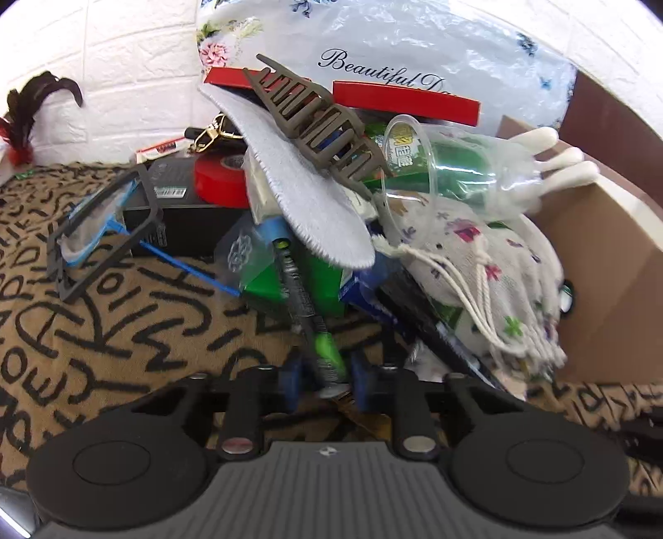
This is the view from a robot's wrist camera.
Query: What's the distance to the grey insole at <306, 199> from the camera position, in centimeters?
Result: 13.9 centimeters, roughly.
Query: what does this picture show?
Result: it shows a black robot gripper in front of a cluttered heap of household odds and ends on a patterned brown cloth.
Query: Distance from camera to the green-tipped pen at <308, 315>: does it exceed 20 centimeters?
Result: No.
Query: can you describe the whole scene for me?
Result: a messy pile of small items sits on a brown cloth with black scribbly lettering, against a white brick-patterned wall. there's a brown hair claw clip, a pale insole-shaped pad, a marker or pen, a clear plastic cup, a floral drawstring pouch and a blue-handled net, among other things. an open cardboard box is on the right and a black gripper is in the foreground.
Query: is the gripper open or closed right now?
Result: the gripper's jaws look nearly closed, with just a narrow gap between them.
